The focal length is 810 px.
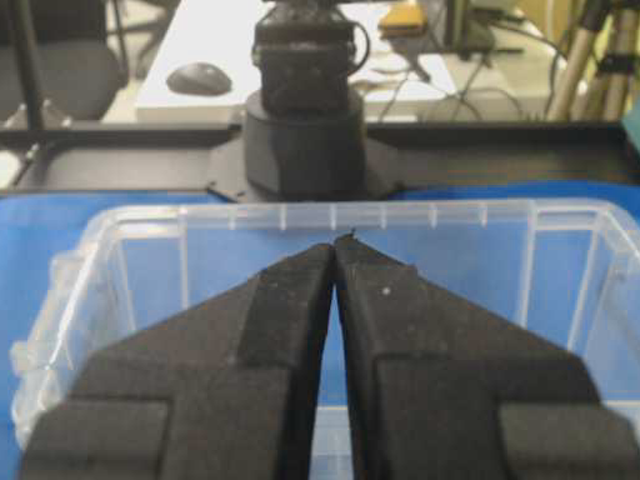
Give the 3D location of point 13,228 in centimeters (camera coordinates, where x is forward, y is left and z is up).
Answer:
(75.7, 28.8, 1.1)

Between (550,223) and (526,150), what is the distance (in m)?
0.415

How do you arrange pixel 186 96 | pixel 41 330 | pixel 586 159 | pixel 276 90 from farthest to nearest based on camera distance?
pixel 186 96, pixel 586 159, pixel 276 90, pixel 41 330

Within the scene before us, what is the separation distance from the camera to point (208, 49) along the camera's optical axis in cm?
140.5

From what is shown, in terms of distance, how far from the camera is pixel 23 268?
69.6 centimetres

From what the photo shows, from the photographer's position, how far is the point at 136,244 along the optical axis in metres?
0.488

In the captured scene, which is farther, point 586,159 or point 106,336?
point 586,159

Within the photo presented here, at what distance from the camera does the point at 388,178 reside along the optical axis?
754 mm

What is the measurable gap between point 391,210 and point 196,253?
12.2 cm

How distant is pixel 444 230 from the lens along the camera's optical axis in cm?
50.7

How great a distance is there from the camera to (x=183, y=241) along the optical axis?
0.493 m

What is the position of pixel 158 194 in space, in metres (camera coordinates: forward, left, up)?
(0.797, 0.159, 0.045)

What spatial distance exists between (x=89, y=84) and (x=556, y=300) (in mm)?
1345

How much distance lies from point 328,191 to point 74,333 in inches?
14.15

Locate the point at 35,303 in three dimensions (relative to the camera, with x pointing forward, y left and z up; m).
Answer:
(0.652, 0.230, -0.051)

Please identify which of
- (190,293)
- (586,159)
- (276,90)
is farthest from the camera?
(586,159)

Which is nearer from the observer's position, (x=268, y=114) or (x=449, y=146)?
(x=268, y=114)

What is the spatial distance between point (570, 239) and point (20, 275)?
448mm

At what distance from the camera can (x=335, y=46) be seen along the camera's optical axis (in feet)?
2.132

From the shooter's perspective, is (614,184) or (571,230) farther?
(614,184)

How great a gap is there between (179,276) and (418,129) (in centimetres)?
48.1

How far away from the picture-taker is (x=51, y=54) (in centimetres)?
182.2

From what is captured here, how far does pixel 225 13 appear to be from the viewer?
1.612 meters
